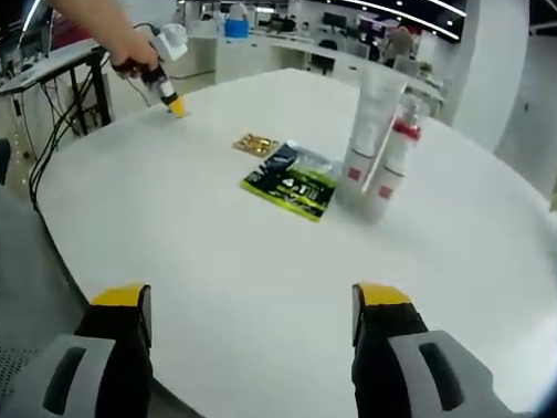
the gold sachet at (258, 145) camera range ... 409 mm
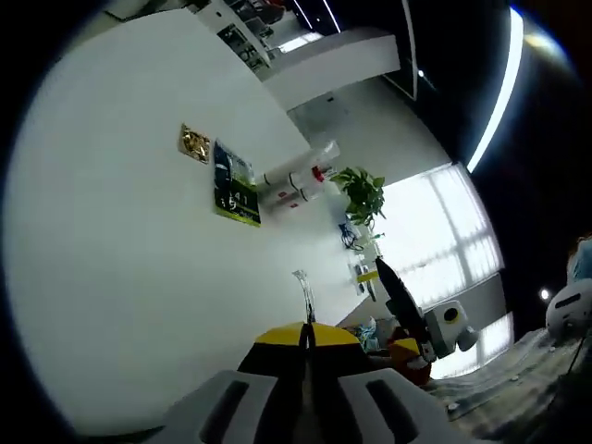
the spot at pixel (356, 189) camera range ... 1139 mm
